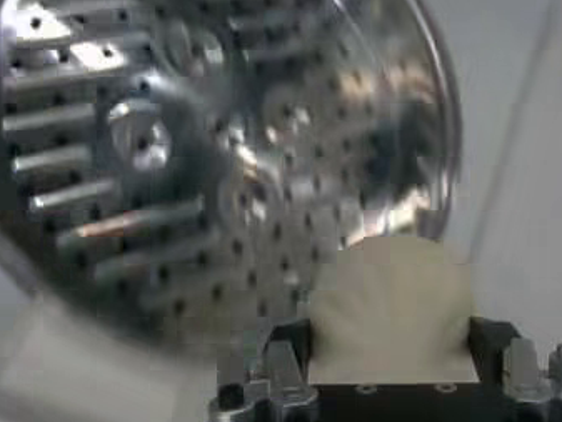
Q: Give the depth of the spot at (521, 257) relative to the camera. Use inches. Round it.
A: 22 in
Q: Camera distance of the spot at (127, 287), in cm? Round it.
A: 34 cm
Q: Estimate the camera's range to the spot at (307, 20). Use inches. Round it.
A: 16 in
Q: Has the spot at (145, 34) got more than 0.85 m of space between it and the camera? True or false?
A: False
